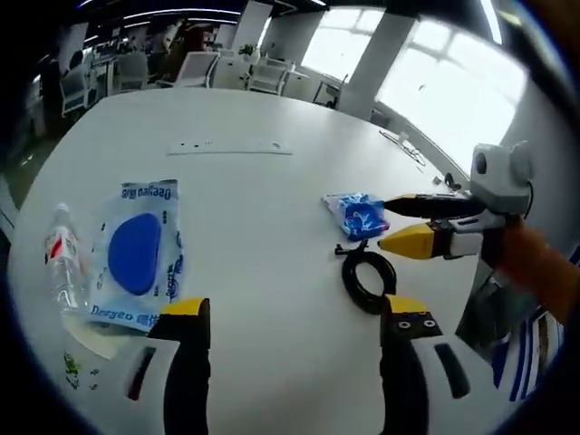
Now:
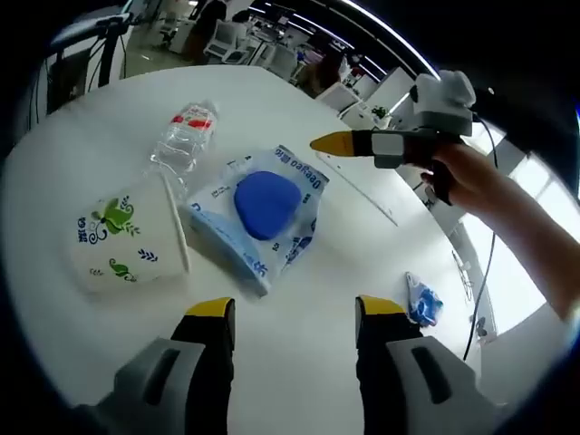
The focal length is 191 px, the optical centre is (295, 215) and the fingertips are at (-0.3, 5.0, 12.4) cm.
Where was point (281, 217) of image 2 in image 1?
[148, 258]
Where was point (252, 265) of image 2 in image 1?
[147, 323]
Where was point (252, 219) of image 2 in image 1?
[130, 282]
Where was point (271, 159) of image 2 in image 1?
[121, 206]
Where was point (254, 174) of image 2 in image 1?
[113, 238]
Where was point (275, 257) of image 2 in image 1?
[159, 303]
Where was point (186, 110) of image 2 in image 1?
[46, 242]
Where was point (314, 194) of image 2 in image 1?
[169, 207]
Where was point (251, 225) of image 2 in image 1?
[132, 288]
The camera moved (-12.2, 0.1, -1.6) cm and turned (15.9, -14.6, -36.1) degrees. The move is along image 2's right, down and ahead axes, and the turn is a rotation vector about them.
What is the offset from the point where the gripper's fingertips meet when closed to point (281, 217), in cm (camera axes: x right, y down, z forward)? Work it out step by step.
In image 1: (148, 258)
Lens distortion: too large to triangulate
Estimated depth ≈ 21.8 cm
Right of the camera = (x − centre x) × depth ÷ focal length = (281 − 295) × 21.8 ÷ 191 = -1.6 cm
Down from the camera = (y − centre y) × depth ÷ focal length = (217 − 215) × 21.8 ÷ 191 = 0.2 cm
Offset = (right, down, depth) − fingertips = (-1.6, 0.2, 21.8) − (-0.3, 5.0, 12.4) = (-1.3, -4.8, 9.4) cm
Would the fingertips close on that exact spot? no
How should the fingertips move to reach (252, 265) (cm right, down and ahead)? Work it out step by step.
In image 1: (147, 323)
Lens distortion: too large to triangulate
Estimated depth ≈ 15.1 cm
Right of the camera ≈ -3.6 cm
Down from the camera ≈ 4.1 cm
Offset = (right, down, depth) − fingertips = (-3.6, 4.1, 15.1) − (-0.3, 5.0, 12.4) = (-3.3, -0.9, 2.7) cm
Would the fingertips close on that exact spot? no
